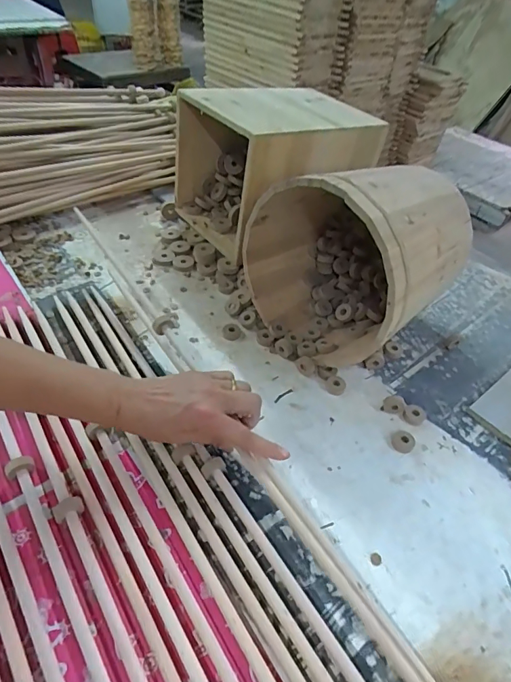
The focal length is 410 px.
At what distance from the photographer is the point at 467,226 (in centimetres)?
53.0

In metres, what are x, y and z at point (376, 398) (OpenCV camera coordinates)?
(0.155, 0.073, 0.523)

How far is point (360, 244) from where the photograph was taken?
0.599 metres

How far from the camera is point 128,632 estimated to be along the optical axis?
0.328 m

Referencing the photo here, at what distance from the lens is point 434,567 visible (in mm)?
385

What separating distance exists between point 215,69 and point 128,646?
4.218 ft

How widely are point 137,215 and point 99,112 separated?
226 millimetres

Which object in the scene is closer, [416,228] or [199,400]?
[199,400]

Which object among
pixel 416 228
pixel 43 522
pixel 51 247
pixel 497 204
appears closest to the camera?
pixel 43 522

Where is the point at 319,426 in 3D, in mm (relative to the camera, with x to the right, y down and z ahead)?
(76, 102, 485)

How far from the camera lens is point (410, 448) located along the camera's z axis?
1.539 feet

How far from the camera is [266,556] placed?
37.8 cm

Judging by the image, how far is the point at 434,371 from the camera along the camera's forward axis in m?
0.566

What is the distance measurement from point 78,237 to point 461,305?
65.4cm

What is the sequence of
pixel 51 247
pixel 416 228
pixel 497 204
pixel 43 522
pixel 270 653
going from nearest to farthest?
pixel 270 653, pixel 43 522, pixel 416 228, pixel 51 247, pixel 497 204

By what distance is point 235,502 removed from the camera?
41.1 cm

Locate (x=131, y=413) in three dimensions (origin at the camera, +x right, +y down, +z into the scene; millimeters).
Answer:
(-115, 68, 379)

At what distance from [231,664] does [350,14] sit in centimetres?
129.5

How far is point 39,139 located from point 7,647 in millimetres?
734

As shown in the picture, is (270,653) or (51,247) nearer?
(270,653)

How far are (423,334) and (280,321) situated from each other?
0.725 feet

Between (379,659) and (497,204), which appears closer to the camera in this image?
(379,659)

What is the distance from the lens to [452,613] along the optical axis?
0.358m
